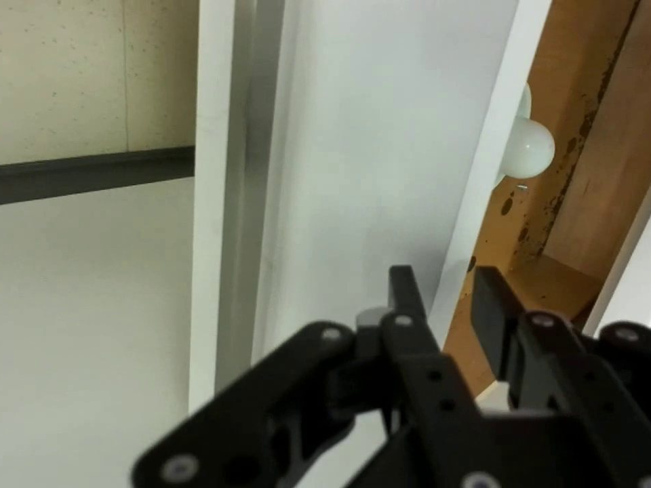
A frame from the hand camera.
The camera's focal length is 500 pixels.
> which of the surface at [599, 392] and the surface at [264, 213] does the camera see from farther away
the surface at [264, 213]
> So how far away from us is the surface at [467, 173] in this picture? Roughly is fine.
approx. 16 centimeters
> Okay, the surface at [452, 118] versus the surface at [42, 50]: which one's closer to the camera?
the surface at [452, 118]
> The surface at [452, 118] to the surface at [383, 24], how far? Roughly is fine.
approx. 4 centimeters
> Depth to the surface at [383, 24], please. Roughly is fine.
approx. 16 centimeters
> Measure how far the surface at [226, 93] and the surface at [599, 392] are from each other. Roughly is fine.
approx. 15 centimeters
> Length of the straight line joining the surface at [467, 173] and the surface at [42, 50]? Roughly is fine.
approx. 88 centimeters
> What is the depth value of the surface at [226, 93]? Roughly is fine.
approx. 18 centimeters
